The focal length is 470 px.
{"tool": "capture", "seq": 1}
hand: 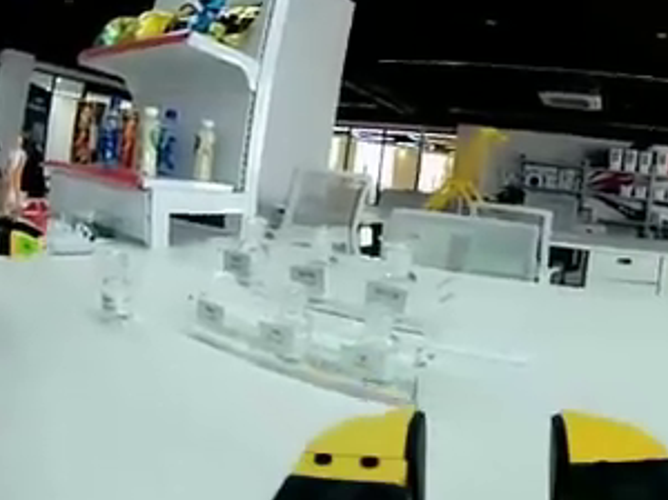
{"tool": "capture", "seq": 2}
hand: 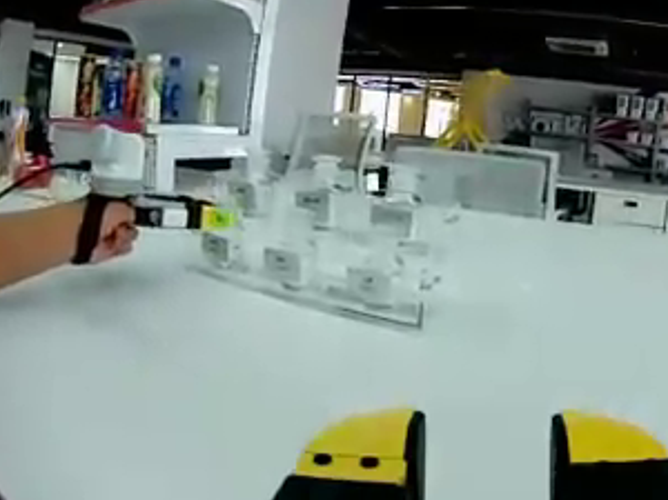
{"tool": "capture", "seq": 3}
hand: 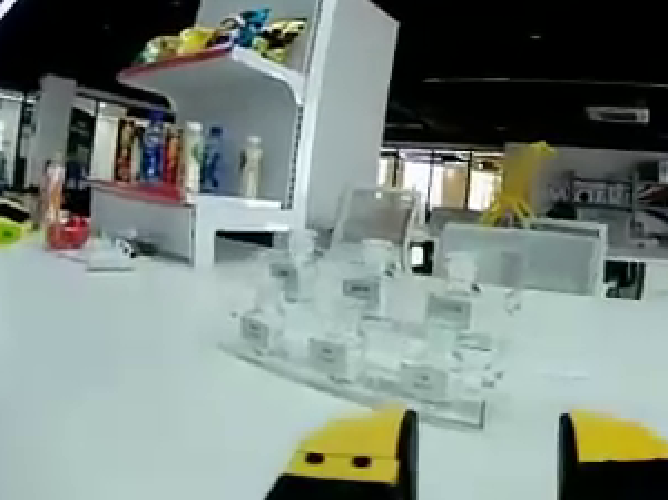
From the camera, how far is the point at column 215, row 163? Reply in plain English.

From where the picture was taken, the point at column 215, row 163 is about 1.50 m away.

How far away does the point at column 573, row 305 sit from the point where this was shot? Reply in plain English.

From the viewpoint of this photo, the point at column 573, row 305 is 0.95 m away.

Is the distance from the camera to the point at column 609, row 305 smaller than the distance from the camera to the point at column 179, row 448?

No

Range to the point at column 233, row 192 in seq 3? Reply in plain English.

The camera is separated from the point at column 233, row 192 in seq 3 by 1.47 m.

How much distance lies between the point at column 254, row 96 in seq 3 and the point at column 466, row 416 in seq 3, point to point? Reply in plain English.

Straight-line distance, the point at column 254, row 96 in seq 3 to the point at column 466, row 416 in seq 3: 1.21 m.

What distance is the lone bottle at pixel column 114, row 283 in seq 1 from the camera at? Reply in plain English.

The lone bottle at pixel column 114, row 283 in seq 1 is at a depth of 0.61 m.

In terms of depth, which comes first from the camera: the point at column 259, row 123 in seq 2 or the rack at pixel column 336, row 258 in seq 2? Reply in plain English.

When the point at column 259, row 123 in seq 2 and the rack at pixel column 336, row 258 in seq 2 are compared by distance to the camera, the closer is the rack at pixel column 336, row 258 in seq 2.

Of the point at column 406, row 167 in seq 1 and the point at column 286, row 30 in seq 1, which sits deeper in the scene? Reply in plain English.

Between the point at column 406, row 167 in seq 1 and the point at column 286, row 30 in seq 1, the one lying at greater depth is the point at column 406, row 167 in seq 1.

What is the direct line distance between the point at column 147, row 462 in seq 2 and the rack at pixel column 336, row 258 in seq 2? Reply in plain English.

The point at column 147, row 462 in seq 2 and the rack at pixel column 336, row 258 in seq 2 are 0.32 m apart.

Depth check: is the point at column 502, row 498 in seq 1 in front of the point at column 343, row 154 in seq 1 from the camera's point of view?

Yes

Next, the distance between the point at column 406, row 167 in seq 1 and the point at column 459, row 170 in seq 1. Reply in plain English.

The segment joining the point at column 406, row 167 in seq 1 and the point at column 459, row 170 in seq 1 has a length of 2.60 m.

